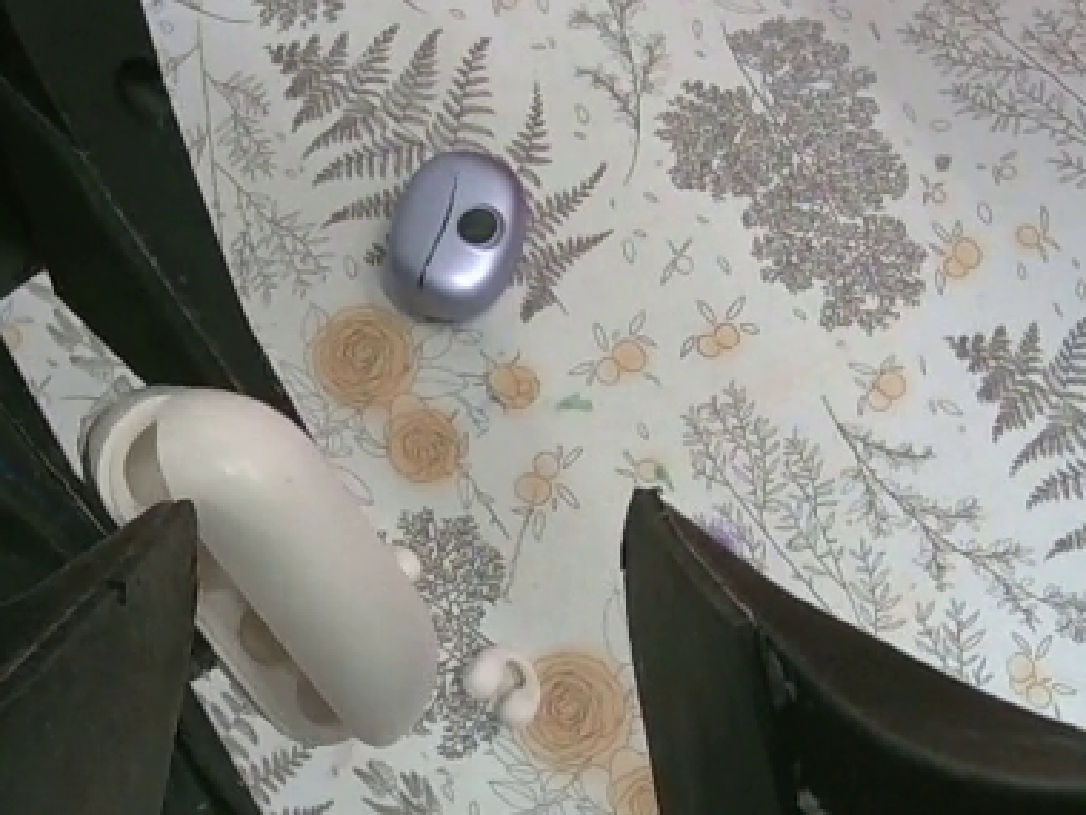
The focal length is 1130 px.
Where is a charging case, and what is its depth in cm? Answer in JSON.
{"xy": [315, 613], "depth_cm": 16.1}
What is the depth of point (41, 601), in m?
0.106
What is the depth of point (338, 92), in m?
0.451
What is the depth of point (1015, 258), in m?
0.415
